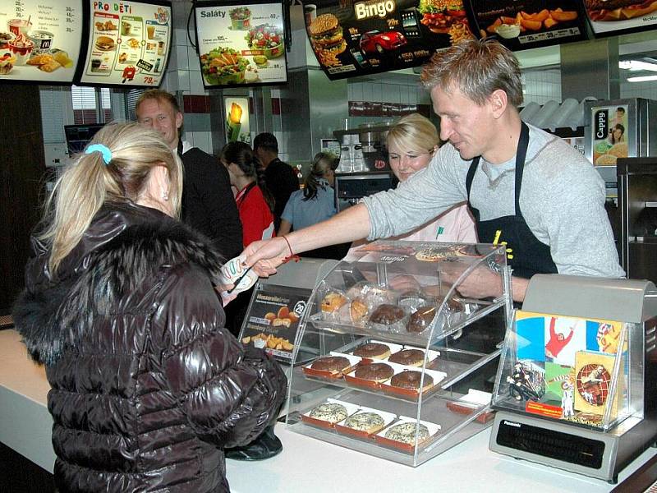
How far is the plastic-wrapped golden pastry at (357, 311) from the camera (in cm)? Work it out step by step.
Edge pixels: (357, 298), (357, 322)
True size ~ 7.3 cm
Size in the image = 322 - 298 = 24 px
Focal length ~ 670 px
Distance = focal length * true size / size in the image = 670 * 7.3 / 24 = 203.8 cm
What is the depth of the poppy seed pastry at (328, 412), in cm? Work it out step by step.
Edge pixels: (312, 408), (346, 417)
True size ~ 10.6 cm
Size in the image = sqrt((346 - 312)**2 + (417 - 408)**2) = 35 px
Distance = focal length * true size / size in the image = 670 * 10.6 / 35 = 202.9 cm
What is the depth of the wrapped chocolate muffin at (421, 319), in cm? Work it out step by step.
Edge pixels: (433, 306), (408, 331)
True size ~ 10.1 cm
Size in the image = sqrt((433 - 408)**2 + (331 - 306)**2) = 35 px
Distance = focal length * true size / size in the image = 670 * 10.1 / 35 = 193.3 cm
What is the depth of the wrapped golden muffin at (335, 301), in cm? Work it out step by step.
Edge pixels: (321, 302), (346, 302)
True size ~ 8.0 cm
Size in the image = 346 - 321 = 25 px
Distance = focal length * true size / size in the image = 670 * 8.0 / 25 = 214.4 cm
